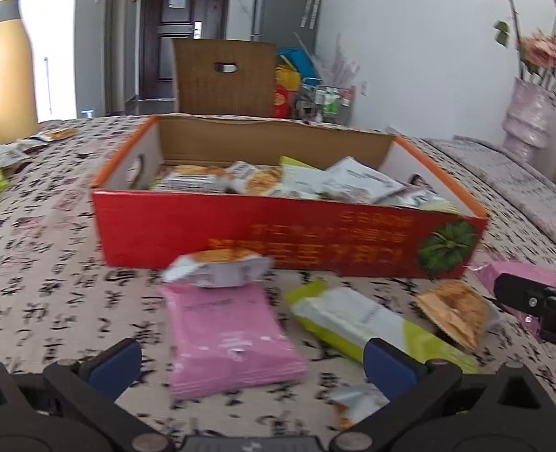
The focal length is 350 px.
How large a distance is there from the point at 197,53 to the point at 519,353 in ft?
4.01

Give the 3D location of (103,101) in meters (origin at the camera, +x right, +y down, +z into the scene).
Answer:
(-1.714, -1.292, 3.038)

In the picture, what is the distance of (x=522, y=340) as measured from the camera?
23.5 centimetres

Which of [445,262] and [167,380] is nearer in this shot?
[167,380]

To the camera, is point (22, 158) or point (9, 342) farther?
point (22, 158)

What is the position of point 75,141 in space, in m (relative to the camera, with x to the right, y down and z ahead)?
(-0.345, -0.153, 0.518)

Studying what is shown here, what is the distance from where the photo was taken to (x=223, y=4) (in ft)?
12.84

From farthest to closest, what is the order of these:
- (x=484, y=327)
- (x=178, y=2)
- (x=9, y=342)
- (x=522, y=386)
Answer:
(x=178, y=2) > (x=484, y=327) > (x=9, y=342) > (x=522, y=386)

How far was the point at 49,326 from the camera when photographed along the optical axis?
0.627 feet

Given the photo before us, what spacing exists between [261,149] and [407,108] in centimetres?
128.7

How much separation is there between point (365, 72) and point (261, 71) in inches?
37.92

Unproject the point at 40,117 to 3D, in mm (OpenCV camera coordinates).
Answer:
(-1897, -929, 2259)

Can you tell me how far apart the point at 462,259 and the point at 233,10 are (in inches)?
186.35

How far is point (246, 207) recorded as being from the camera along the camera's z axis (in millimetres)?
234

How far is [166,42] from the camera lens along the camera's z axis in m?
4.03

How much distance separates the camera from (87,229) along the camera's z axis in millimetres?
295

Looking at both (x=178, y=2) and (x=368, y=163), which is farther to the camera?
(x=178, y=2)

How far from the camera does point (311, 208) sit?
240 mm

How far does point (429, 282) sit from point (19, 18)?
77.1cm

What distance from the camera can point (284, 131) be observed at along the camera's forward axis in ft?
1.42

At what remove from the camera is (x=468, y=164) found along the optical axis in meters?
0.65

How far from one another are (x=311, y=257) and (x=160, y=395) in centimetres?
15.0

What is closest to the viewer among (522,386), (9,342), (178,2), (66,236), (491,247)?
(522,386)
